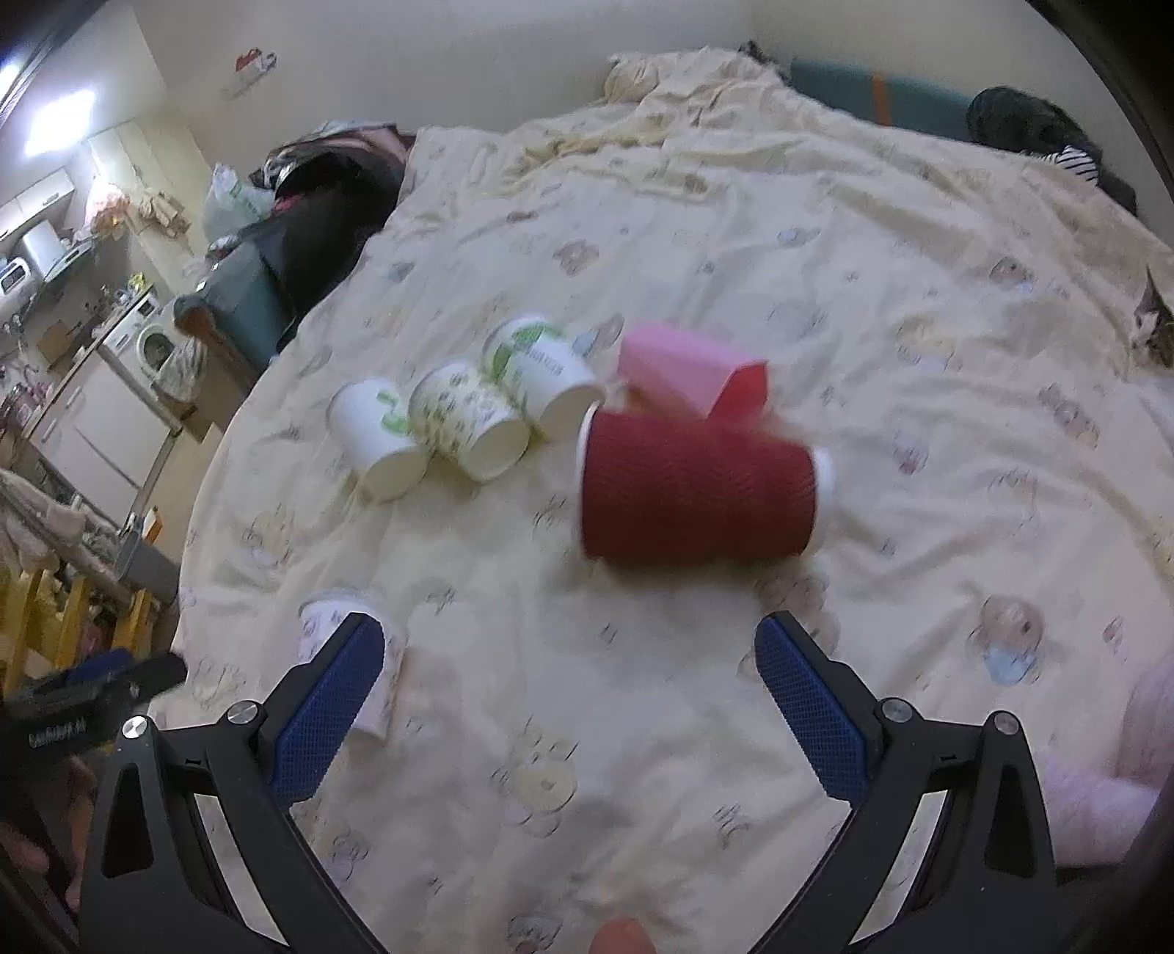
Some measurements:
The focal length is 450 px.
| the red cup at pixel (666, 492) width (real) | 0.07 m. |
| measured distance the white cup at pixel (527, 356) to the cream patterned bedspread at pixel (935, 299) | 0.38 m. |
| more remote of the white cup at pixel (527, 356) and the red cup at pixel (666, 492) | The white cup. |
